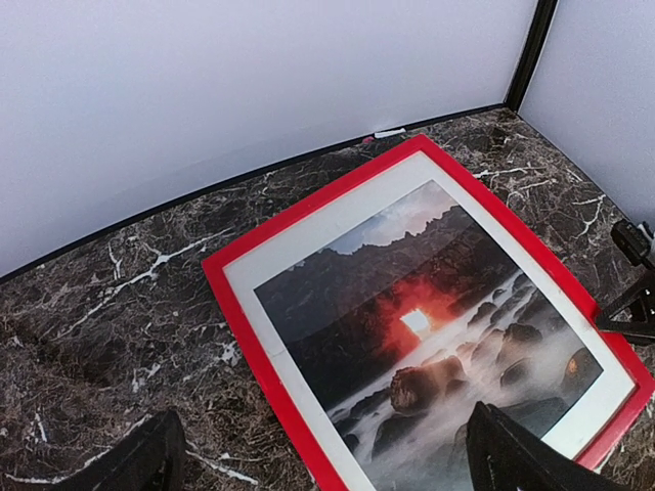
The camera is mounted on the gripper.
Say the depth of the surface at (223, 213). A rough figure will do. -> I'd say 48 centimetres.
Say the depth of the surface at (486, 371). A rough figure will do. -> I'd say 32 centimetres.
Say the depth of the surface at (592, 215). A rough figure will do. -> I'd say 49 centimetres.
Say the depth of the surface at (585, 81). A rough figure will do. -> I'd say 52 centimetres.
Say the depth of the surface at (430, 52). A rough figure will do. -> I'd say 52 centimetres.
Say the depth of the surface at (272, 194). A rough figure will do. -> I'd say 50 centimetres.
